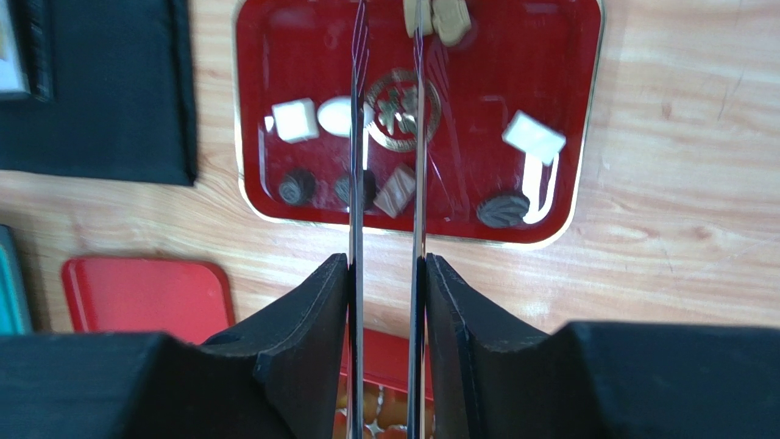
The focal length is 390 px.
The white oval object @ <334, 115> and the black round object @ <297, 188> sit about 63 mm from each other.
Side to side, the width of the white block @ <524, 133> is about 21 mm.
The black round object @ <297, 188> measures 25 mm across.
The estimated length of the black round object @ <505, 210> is 34 mm.
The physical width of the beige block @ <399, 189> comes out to 22 mm.
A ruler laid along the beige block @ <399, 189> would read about 36 mm.
